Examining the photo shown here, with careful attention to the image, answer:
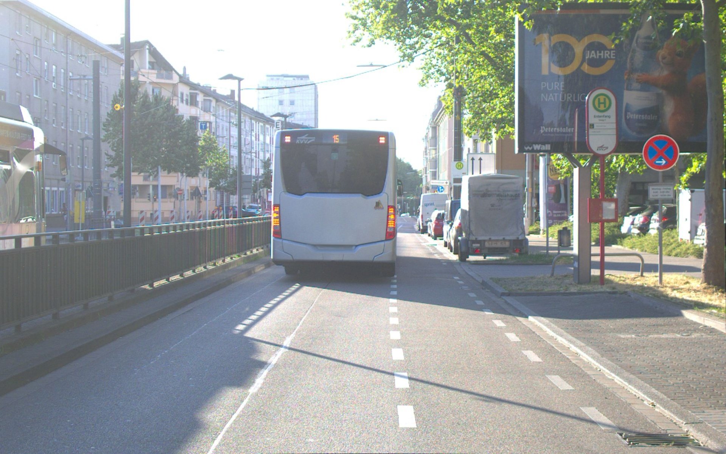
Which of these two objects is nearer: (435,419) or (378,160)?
(435,419)

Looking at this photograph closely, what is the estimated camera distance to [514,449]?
8.30 meters

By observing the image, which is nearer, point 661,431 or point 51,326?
point 661,431

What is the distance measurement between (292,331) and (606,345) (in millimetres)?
3813

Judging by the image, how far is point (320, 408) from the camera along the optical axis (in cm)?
1000

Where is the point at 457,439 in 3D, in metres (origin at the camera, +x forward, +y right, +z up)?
(8.62, 0.65, -1.43)

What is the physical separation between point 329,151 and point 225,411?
15991mm

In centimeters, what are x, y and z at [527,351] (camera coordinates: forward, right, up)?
(1404, 180, -139)

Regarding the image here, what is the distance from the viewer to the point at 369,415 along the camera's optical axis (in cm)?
961

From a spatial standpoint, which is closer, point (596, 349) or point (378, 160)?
point (596, 349)

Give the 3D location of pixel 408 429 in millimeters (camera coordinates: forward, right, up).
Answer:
(9014, 334, -1430)

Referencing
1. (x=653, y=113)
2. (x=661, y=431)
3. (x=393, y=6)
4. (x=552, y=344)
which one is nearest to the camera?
(x=661, y=431)

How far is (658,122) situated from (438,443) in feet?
56.4

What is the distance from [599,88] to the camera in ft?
80.9

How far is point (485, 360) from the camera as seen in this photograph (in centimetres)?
1320

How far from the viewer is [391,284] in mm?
26017

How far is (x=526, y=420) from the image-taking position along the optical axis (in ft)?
31.1

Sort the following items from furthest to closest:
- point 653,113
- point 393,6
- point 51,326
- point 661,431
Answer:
point 393,6
point 653,113
point 51,326
point 661,431

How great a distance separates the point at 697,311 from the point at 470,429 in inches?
378

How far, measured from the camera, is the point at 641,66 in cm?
2462

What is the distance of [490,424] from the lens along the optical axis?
362 inches

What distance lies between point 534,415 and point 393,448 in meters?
1.71

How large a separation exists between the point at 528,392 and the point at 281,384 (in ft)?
6.93
